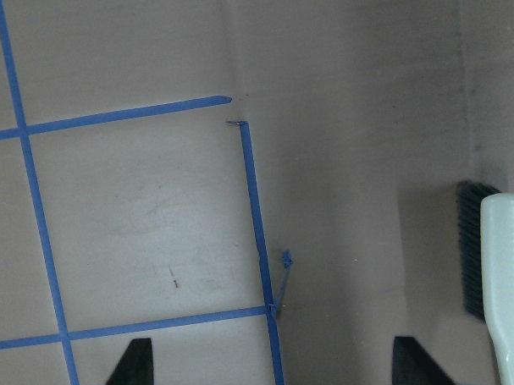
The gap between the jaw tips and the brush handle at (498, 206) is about 0.32 m.
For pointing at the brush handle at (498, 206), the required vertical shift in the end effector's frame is up.
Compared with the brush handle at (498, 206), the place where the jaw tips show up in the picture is lower.
